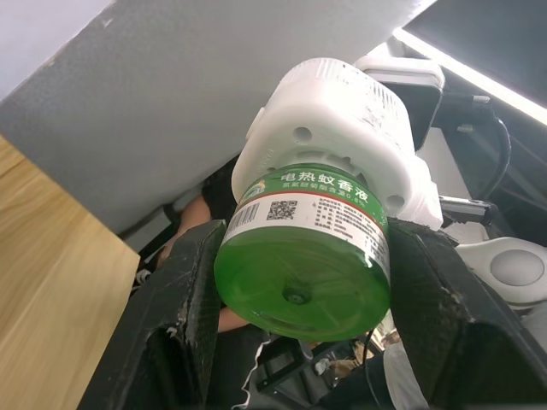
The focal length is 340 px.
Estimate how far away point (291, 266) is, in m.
0.07
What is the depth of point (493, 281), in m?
0.28
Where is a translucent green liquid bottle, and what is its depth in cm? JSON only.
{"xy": [302, 260], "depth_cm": 7.2}
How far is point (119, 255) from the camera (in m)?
0.50
